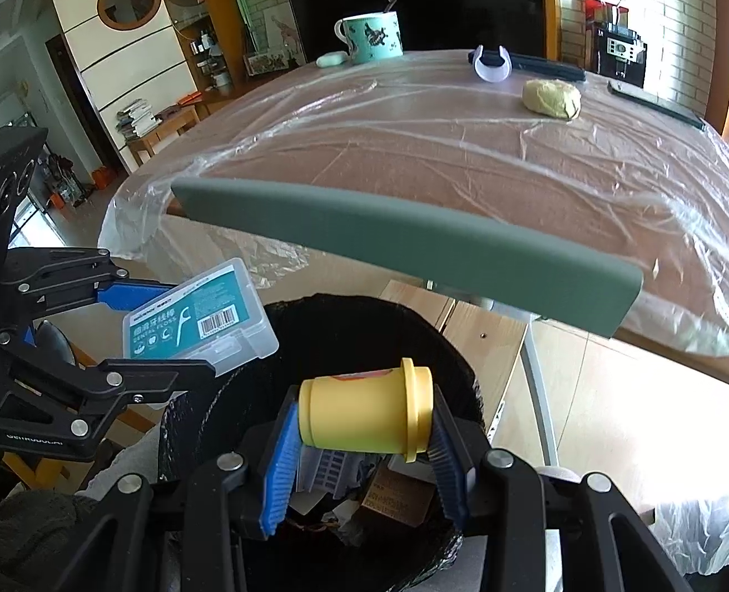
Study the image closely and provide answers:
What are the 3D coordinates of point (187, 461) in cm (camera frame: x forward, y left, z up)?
(22.2, 14.1, -12.9)

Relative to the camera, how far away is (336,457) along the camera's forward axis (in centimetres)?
31.0

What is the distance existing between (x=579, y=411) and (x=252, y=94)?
3.497ft

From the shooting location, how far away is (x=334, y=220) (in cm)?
16.7

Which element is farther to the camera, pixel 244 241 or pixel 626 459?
pixel 626 459

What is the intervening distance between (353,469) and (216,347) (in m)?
0.23

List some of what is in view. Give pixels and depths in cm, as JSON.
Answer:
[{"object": "black bin", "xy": [470, 387], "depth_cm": 20.5}, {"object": "table", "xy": [436, 152], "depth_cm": 21.2}, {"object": "yellow cup", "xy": [367, 409], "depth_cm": 10.3}]

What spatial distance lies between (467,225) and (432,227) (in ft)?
0.05

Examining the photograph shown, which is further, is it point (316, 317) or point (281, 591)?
point (316, 317)

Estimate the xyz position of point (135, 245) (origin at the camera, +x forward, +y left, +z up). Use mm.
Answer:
(279, 224, 52)

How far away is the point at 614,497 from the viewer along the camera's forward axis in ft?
0.18

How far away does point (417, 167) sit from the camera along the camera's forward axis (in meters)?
0.20

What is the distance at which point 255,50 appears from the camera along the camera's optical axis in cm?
193.7

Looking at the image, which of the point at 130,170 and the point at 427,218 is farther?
the point at 130,170

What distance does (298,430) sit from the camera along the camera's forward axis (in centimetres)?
10.4

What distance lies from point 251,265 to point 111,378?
1.772ft

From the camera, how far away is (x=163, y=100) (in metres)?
2.04

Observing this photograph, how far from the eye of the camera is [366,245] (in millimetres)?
168
